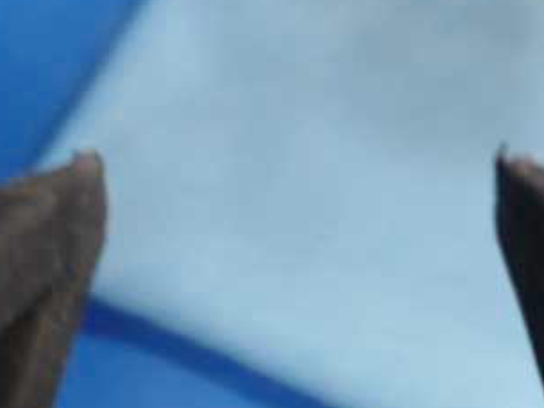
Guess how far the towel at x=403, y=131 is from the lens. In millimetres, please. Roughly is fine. 304
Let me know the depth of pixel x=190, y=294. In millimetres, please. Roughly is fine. 279
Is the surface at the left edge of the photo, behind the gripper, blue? Yes, the surface there is blue.
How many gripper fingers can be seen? Two gripper fingers can be seen.
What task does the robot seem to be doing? Probably handling a pale, flat, cloth-like item
